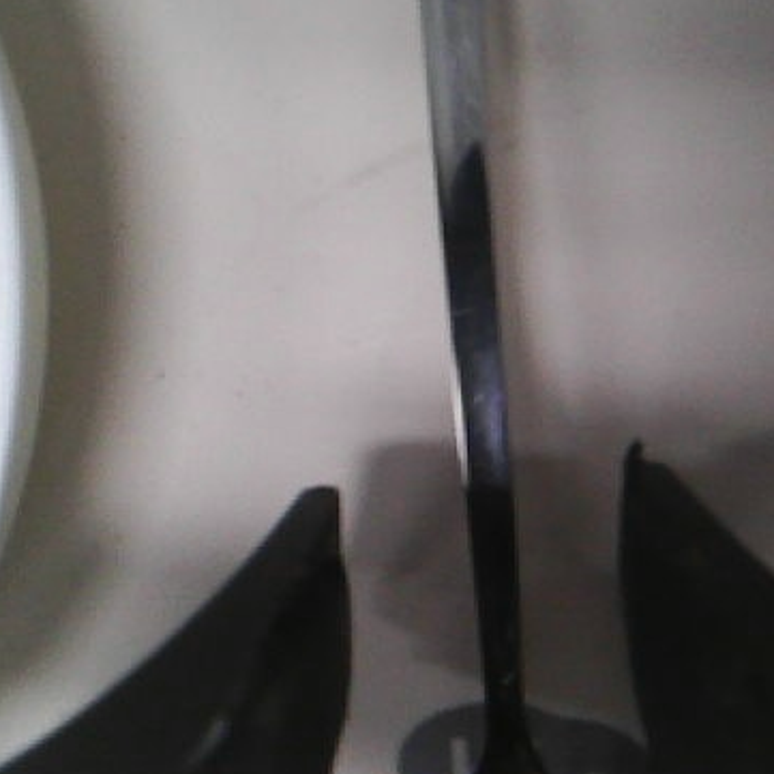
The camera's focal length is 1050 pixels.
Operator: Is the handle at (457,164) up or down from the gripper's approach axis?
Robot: up
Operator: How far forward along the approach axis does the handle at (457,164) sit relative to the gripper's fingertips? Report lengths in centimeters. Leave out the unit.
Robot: 2.9
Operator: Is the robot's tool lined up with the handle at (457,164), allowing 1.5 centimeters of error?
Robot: Nope
